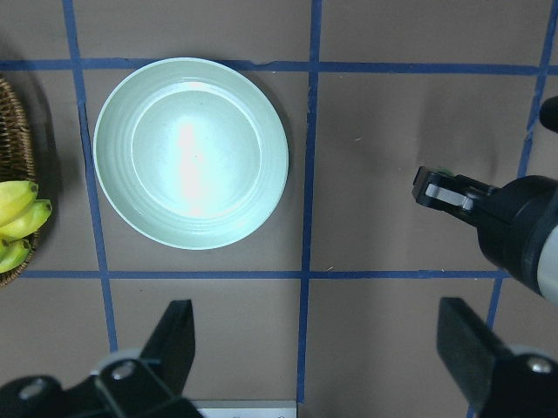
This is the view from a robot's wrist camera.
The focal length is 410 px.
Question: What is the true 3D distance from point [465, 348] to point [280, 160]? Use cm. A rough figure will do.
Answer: 32

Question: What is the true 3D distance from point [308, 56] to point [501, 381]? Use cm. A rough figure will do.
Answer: 37

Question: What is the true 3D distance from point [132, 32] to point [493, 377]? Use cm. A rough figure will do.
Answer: 42

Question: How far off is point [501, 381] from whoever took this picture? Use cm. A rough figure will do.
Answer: 10

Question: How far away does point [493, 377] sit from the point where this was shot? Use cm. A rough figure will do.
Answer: 11

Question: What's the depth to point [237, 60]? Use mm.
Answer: 409

